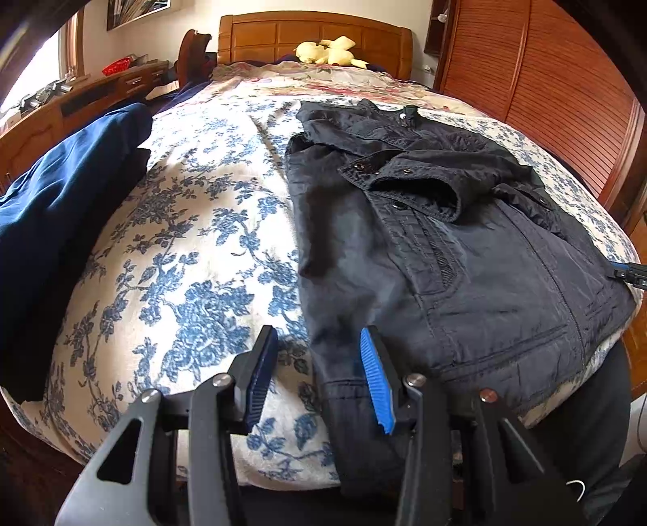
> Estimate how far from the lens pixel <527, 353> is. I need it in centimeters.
11.8 centimeters
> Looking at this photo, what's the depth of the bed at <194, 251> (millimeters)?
175 millimeters
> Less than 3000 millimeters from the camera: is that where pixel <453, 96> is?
Yes
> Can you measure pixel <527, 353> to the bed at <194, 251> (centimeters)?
25.6 centimeters
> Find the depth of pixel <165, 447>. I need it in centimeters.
4.6 centimeters
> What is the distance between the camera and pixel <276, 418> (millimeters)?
99 millimeters
